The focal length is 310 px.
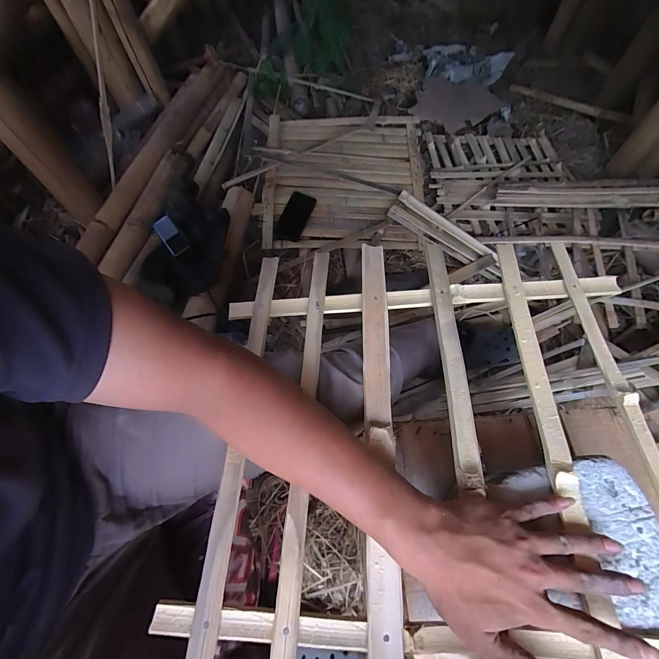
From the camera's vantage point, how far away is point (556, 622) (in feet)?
0.798

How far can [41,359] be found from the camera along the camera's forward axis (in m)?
0.188

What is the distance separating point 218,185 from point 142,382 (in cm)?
94.2

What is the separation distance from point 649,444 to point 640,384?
529 mm

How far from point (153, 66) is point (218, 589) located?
1.356 m

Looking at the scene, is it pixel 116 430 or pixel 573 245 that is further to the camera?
pixel 573 245

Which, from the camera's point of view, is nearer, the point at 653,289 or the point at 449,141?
the point at 653,289

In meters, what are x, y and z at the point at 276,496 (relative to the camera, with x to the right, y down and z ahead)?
(-0.113, 0.353, 0.662)

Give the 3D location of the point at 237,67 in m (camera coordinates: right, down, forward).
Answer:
(-0.350, -1.000, 1.194)

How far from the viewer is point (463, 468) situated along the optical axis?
1.037ft

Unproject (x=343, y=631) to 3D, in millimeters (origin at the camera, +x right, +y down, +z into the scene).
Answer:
(11, 251, 260)

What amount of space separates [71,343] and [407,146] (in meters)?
1.117

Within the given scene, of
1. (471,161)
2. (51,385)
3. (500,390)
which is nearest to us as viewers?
(51,385)

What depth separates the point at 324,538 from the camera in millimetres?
639

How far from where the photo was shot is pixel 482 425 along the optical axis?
17.08 inches

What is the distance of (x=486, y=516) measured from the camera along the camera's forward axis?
0.276m

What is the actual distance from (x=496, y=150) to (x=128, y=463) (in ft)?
4.781

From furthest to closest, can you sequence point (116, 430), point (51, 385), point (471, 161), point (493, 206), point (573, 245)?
point (471, 161)
point (493, 206)
point (573, 245)
point (116, 430)
point (51, 385)

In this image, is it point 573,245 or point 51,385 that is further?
point 573,245

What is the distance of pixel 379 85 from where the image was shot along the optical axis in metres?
1.363

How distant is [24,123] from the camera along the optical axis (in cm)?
70.1

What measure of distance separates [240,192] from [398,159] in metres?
0.526

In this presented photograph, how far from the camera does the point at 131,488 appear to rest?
1.187 ft
